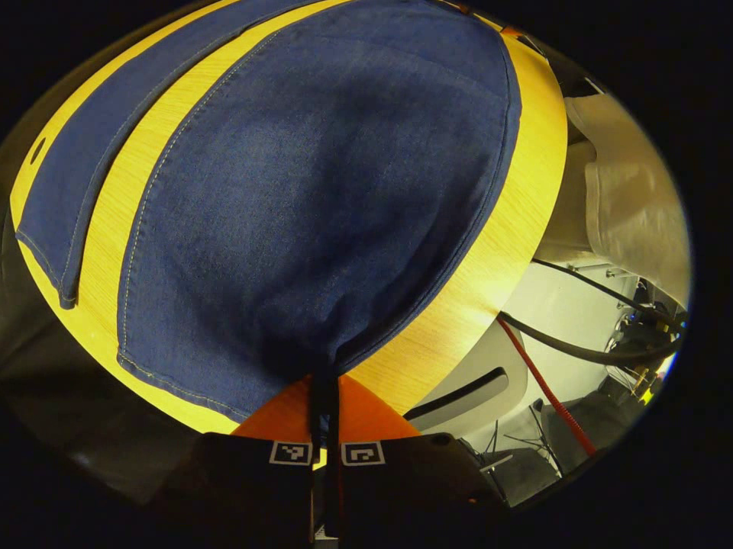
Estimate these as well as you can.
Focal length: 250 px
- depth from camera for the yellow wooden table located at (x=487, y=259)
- approximately 12.7 centimetres
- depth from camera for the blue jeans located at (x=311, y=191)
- approximately 10.3 centimetres
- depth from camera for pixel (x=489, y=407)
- approximately 44.0 centimetres
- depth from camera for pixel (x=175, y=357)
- approximately 10.6 centimetres
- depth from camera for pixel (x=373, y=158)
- approximately 10.3 centimetres
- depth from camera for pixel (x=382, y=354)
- approximately 12.9 centimetres
